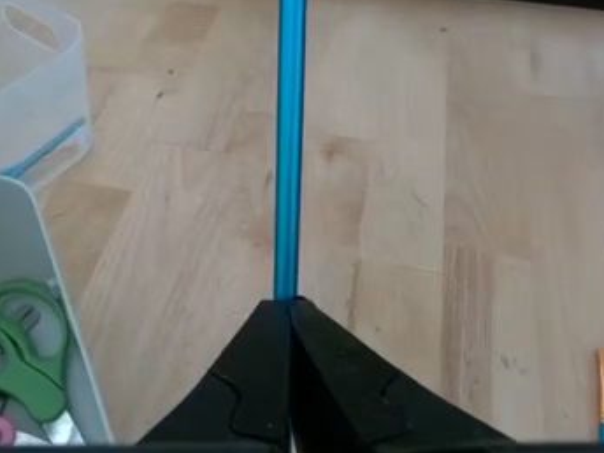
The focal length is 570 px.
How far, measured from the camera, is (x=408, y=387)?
0.240 ft

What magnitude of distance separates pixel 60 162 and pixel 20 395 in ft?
0.52

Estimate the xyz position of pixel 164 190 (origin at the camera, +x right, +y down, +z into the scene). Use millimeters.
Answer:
(-86, -22, 344)

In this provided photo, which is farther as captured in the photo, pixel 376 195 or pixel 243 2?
pixel 243 2

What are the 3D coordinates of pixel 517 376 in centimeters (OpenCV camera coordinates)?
(10.2, 7.2, 29.0)

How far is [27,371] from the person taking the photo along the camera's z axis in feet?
0.82

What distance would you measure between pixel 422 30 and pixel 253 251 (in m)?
0.26

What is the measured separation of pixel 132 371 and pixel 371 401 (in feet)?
0.75

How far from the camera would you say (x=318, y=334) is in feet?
0.30

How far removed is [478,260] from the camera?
0.33 meters

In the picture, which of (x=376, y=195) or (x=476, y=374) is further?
(x=376, y=195)

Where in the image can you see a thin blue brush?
(287, 92)

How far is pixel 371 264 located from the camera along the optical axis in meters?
0.32

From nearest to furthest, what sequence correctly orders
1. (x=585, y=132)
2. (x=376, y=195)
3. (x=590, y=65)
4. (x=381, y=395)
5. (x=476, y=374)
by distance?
(x=381, y=395), (x=476, y=374), (x=376, y=195), (x=585, y=132), (x=590, y=65)

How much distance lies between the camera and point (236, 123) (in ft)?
1.27

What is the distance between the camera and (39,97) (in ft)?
0.99

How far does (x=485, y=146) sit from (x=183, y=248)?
0.21 m

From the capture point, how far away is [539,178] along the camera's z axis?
376 millimetres
